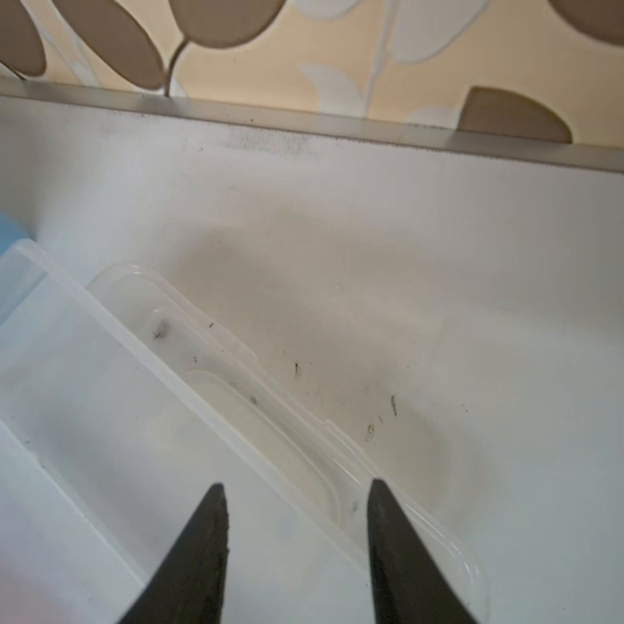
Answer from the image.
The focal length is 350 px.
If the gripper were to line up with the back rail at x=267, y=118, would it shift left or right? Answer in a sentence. The side of the gripper that the back rail at x=267, y=118 is on is the left.
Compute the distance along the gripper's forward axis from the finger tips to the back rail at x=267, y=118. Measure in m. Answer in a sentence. Along the tool axis, the back rail at x=267, y=118 sits beyond the tool tip by 0.292 metres.
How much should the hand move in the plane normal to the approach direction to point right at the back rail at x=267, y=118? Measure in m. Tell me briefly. Move 0.017 metres to the left and 0.090 metres up.
